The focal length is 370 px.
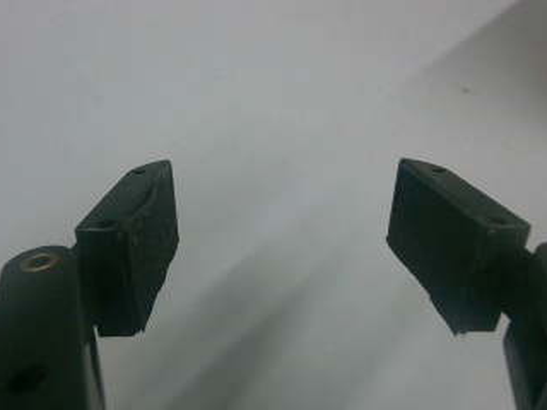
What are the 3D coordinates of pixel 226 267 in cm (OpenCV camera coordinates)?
(-1.7, 2.2, 13.3)

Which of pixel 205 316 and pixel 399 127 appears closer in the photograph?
pixel 205 316

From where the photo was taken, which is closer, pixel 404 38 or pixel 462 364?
pixel 462 364

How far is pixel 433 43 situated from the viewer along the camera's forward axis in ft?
0.764

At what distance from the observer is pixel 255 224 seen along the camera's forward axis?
144 millimetres

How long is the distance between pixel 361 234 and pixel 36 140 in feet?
0.448

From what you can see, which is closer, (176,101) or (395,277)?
(395,277)

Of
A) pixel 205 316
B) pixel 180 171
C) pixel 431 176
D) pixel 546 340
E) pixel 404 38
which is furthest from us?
pixel 404 38

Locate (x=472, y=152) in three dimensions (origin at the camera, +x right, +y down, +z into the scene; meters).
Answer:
(0.098, -0.026, 0.186)

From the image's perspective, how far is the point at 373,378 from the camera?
4.82 inches

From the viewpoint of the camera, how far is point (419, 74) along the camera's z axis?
0.699 feet

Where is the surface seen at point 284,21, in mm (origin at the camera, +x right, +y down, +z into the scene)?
(6, -109, 218)

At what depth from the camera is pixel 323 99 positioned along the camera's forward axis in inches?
7.38

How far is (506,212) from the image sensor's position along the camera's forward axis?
0.078m

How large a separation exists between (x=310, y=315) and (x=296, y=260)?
0.067 ft

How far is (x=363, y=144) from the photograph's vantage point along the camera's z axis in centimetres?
17.6

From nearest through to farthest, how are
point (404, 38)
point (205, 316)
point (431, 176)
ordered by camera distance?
point (431, 176) < point (205, 316) < point (404, 38)

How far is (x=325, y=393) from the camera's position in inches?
4.61

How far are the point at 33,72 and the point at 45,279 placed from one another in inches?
5.57

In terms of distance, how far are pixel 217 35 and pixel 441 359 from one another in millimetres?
186

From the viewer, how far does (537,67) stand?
0.781 ft

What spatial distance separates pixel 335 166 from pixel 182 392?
0.107 meters

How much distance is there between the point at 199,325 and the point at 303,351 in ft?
0.116
